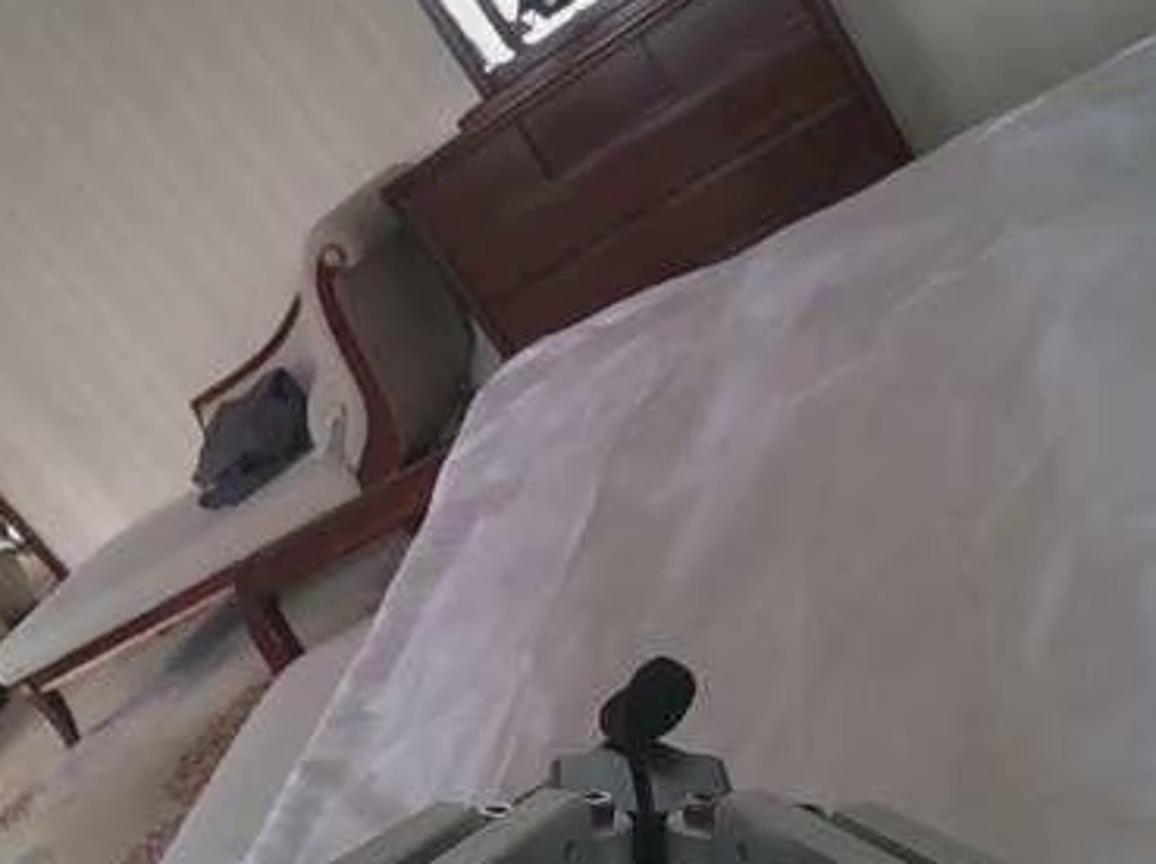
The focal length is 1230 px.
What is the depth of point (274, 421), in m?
3.466
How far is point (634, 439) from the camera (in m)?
1.156
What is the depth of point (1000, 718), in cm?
56.7
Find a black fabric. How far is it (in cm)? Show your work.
Location: (255, 436)
Edges: (194, 481), (304, 399)
Span in pixels = sqrt((304 - 194)**2 + (481 - 399)**2) = 137 px
True span ~ 40.6 cm
Distance = focal length * true span / span in pixels = 1230 * 40.6 / 137 = 364.5 cm
